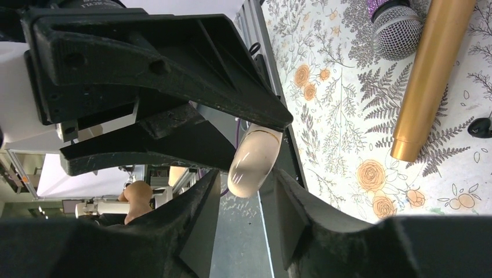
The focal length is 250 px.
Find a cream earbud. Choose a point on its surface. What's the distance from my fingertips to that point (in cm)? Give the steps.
Where the fingertips would meet: at (247, 172), depth ≈ 14.9 cm
Cream earbud: at (257, 153), depth ≈ 14.0 cm
Forward = object depth − fingertip depth = 14.0 − 14.9 = -0.9 cm
Right of the fingertips ≈ 0.6 cm
Down from the fingertips ≈ -1.2 cm
Distance = √(forward² + right² + down²) = √((-0.9)² + 0.6² + (-1.2)²) = 1.6 cm
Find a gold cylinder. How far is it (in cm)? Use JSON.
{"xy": [449, 11], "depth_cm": 22.7}
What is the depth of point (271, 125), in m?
0.147
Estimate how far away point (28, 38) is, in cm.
10.0
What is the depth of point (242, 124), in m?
0.622
